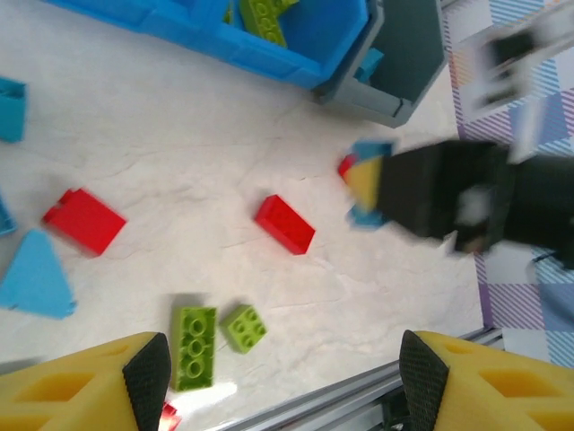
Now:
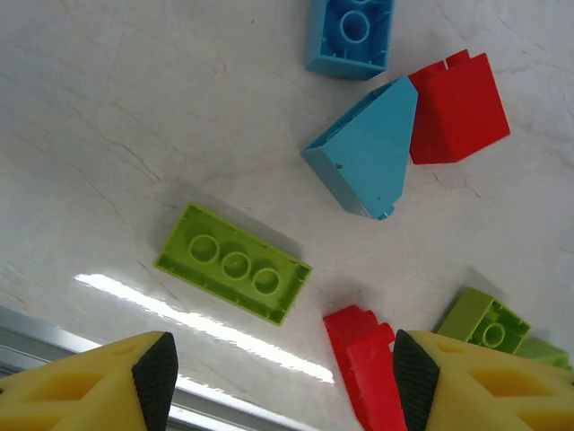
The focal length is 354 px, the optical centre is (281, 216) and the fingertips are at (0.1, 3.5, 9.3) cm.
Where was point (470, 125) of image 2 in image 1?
[96, 231]
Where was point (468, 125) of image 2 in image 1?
[95, 232]
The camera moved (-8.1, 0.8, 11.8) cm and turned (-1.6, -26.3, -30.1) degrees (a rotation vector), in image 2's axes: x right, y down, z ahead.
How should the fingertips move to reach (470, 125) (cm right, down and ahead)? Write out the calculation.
Match in image 1: (96, 231)
Lens distortion: small
With the camera's turn undone = (96, 231) rotated by (1.6, 26.3, 30.1) degrees = (284, 175)
Disparity in x = 284 - 470 = -186 px
Pixels from centre = 284 - 281 = 3 px
Depth = (focal length * move right - pixels from centre * move ahead) / disparity = (354 * (-8.1) - 3 * 11.8) / (-186) = (-2867.4 - 35.4) / (-186) = -2902.8 / (-186) = 15.6 cm
Right of the camera = (x - centre x) * depth / focal length = (470 - 281) * 15.6 / 354 = 8.3 cm
Down from the camera = (y - centre y) * depth / focal length = (125 - 216) * 15.6 / 354 = -4.0 cm
Offset = (right, down, depth) - fingertips = (8.3, -4.0, 15.6) - (0.1, 3.5, 9.3) = (8.2, -7.5, 6.3) cm
Between the fingers? no
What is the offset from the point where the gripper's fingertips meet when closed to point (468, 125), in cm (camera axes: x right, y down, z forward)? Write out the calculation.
Match in image 1: (95, 232)
Lens distortion: small
With the camera's turn undone = (95, 232) rotated by (1.6, 26.3, 30.1) degrees = (283, 176)
Disparity in x = 283 - 468 = -185 px
Pixels from centre = 283 - 281 = 2 px
Depth = (focal length * move right - pixels from centre * move ahead) / disparity = (354 * (-8.1) - 2 * 11.8) / (-185) = (-2867.4 - 23.6) / (-185) = -2891 / (-185) = 15.6 cm
Right of the camera = (x - centre x) * depth / focal length = (468 - 281) * 15.6 / 354 = 8.2 cm
Down from the camera = (y - centre y) * depth / focal length = (125 - 216) * 15.6 / 354 = -4.0 cm
Offset = (right, down, depth) - fingertips = (8.2, -4.0, 15.6) - (0.1, 3.5, 9.3) = (8.1, -7.5, 6.3) cm
Between the fingers? no
